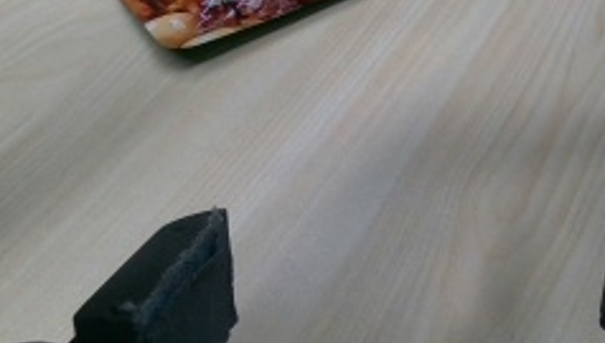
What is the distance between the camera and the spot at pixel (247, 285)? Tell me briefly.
Looks like 15.4 centimetres.
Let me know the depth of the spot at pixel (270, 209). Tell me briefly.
The camera is 17.0 centimetres from the spot at pixel (270, 209).
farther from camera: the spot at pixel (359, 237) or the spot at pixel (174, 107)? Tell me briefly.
I'd go with the spot at pixel (174, 107).
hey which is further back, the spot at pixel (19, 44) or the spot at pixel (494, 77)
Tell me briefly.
Probably the spot at pixel (19, 44).
